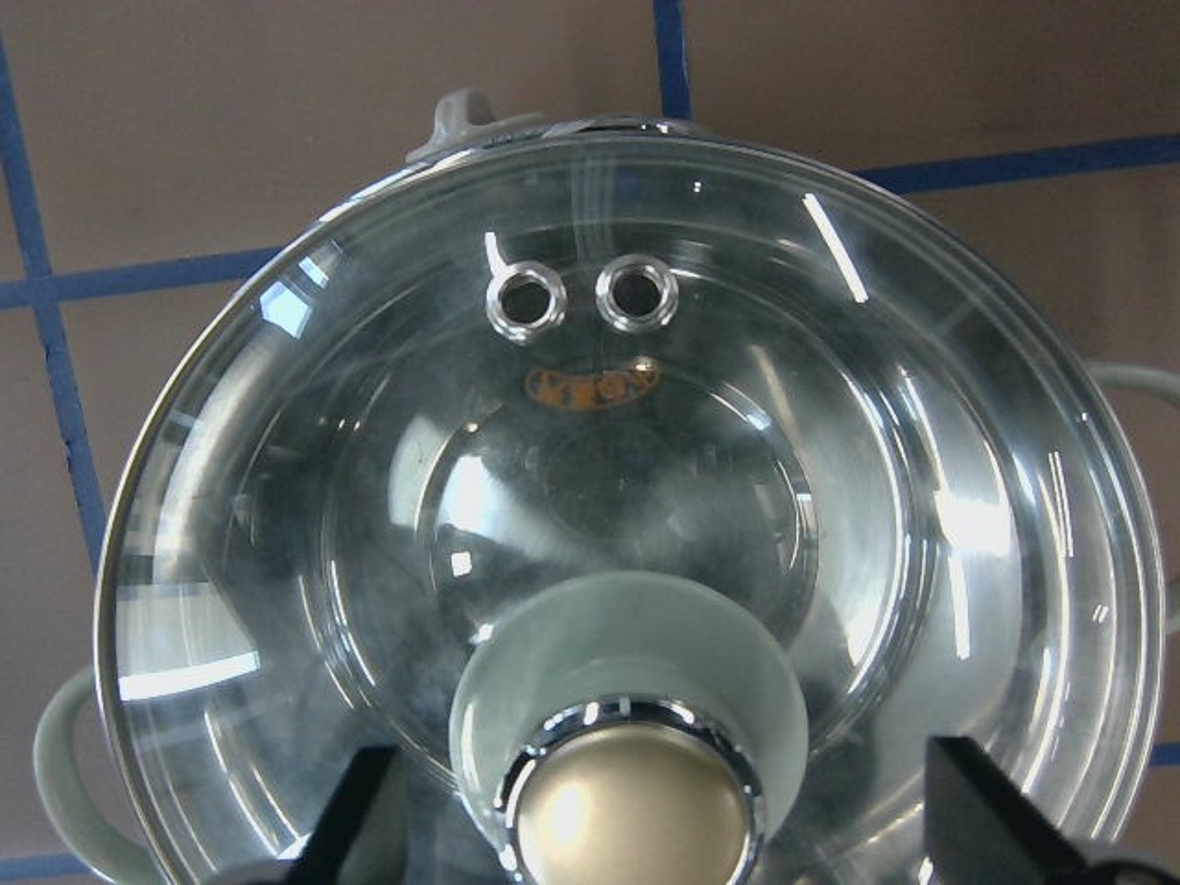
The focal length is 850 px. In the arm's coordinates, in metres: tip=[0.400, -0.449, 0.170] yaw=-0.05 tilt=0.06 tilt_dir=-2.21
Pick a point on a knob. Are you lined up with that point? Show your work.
Knob: pixel (629, 812)
Going straight down, the gripper lands at: (659, 757)
Error right in the image: about -0.006 m
Error up in the image: about 0.003 m
Image right, in the arm's axes = (cos(yaw), sin(yaw)) = (cos(-0.05), sin(-0.05)) = (0.999, -0.050)
Image up, in the arm's axes = (-sin(yaw), cos(yaw)) = (0.050, 0.999)
Move = error right * image right + error up * image up = -0.006 * (0.999, -0.050) + 0.003 * (0.050, 0.999) = (-0.006, 0.003) m
Target = tip + move = (0.400, -0.449) + (-0.006, 0.003) = (0.394, -0.446) m
Distance to move = sqrt((-0.006)^2 + 0.003^2) = 0.007 m
Lined up (within 0.02 m)? 0.007 < 0.02, so yes
